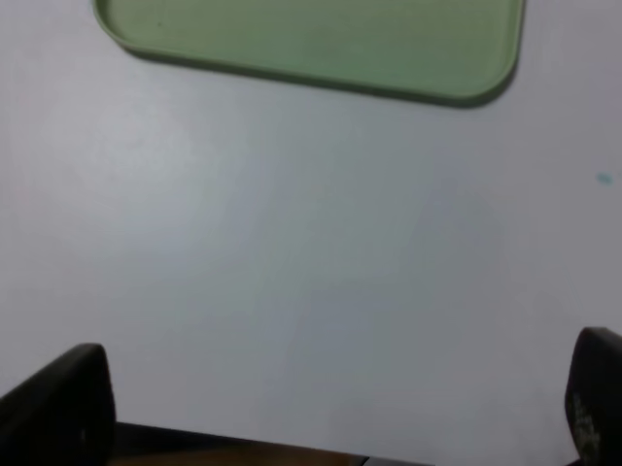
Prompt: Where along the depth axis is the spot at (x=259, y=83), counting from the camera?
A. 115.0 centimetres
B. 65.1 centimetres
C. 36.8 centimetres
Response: C.

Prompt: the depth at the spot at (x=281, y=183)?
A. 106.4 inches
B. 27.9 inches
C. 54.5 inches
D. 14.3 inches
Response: D.

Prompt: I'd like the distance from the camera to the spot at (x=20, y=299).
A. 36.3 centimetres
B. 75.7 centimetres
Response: A.

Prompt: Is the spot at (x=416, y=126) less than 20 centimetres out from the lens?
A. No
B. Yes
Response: A.

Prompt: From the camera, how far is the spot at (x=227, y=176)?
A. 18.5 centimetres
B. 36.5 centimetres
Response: B.

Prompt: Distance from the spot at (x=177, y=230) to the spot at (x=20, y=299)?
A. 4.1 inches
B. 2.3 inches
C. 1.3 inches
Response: A.

